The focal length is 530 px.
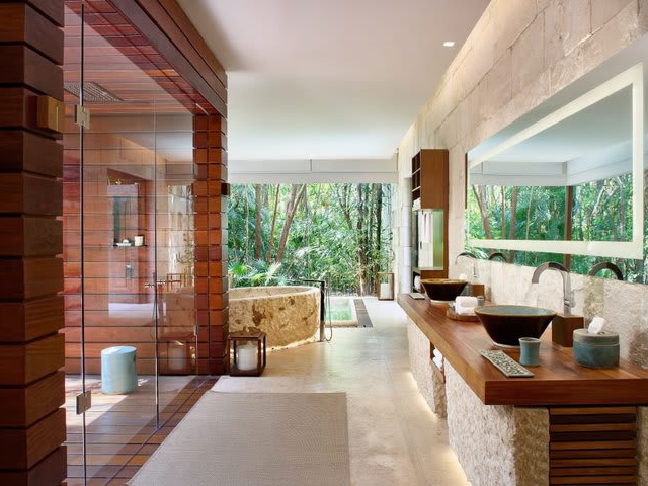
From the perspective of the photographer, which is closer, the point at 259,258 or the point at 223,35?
the point at 223,35

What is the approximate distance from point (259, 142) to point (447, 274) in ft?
14.1

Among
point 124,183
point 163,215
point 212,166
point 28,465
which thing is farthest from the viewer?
point 212,166

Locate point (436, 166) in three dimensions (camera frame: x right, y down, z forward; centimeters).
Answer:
(111, -75, 515)

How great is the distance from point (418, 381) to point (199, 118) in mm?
2885

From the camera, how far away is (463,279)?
3.86 m

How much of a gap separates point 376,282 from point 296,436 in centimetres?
799

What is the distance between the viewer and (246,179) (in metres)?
10.3

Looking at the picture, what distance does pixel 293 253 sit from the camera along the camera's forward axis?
11965 millimetres

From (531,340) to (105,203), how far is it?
209 centimetres

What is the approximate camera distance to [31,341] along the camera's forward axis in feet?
5.74

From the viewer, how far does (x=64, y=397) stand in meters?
1.94

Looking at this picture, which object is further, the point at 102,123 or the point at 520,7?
the point at 520,7

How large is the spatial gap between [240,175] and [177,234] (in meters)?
6.38

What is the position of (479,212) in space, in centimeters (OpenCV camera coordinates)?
(118, -23, 397)

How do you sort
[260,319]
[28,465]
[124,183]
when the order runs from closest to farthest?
[28,465] → [124,183] → [260,319]

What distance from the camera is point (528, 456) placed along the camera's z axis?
5.82ft

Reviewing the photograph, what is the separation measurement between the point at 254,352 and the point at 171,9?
3.00 metres

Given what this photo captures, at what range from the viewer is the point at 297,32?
12.4 ft

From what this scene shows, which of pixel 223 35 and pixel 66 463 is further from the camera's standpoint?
pixel 223 35

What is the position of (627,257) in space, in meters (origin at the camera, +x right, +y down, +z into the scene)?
(1.14, 0.05, 1.94)

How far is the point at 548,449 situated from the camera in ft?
5.83

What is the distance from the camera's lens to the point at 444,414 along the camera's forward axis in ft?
12.2
